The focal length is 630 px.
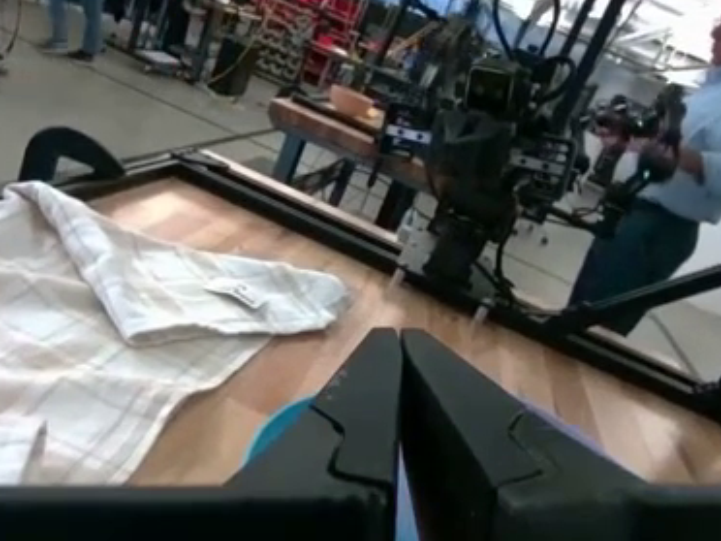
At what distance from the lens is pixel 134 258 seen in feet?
1.717

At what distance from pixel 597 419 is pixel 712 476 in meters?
0.117

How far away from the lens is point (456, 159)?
54.2cm

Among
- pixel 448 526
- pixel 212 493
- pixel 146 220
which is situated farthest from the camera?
pixel 146 220

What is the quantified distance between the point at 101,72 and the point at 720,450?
5.227 metres

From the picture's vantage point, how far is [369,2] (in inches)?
188.69

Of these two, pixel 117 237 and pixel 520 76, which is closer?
pixel 117 237

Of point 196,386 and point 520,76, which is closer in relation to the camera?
point 196,386

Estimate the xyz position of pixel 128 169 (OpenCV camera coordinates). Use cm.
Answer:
(-25.7, -11.2, 68.7)

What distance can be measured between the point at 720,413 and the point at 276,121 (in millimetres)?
1424

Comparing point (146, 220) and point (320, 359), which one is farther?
point (146, 220)

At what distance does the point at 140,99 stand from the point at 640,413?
4.678 m

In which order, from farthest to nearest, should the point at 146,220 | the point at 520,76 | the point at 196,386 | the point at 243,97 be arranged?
the point at 243,97 → the point at 146,220 → the point at 520,76 → the point at 196,386

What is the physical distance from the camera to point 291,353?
19.93 inches

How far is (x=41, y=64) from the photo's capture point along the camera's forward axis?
4562 mm

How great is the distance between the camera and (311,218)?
32.50 inches

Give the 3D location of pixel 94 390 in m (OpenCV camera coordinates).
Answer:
(-0.152, 0.068, 0.357)

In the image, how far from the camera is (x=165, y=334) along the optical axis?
429 millimetres

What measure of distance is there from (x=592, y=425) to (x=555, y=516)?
61.2 centimetres

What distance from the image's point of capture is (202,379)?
0.418m

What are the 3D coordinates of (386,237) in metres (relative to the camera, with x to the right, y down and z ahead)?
(0.035, -0.045, 0.848)

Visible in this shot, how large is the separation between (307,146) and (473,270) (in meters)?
1.287

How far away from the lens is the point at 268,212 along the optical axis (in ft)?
2.601
